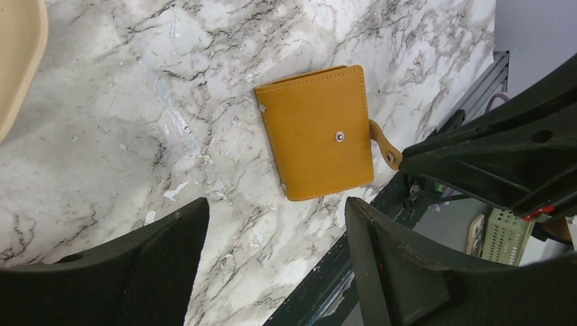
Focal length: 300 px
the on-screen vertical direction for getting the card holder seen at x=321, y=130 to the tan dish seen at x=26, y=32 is up
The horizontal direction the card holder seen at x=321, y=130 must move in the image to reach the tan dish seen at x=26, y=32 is left.
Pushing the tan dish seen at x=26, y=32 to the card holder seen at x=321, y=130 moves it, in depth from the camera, farther
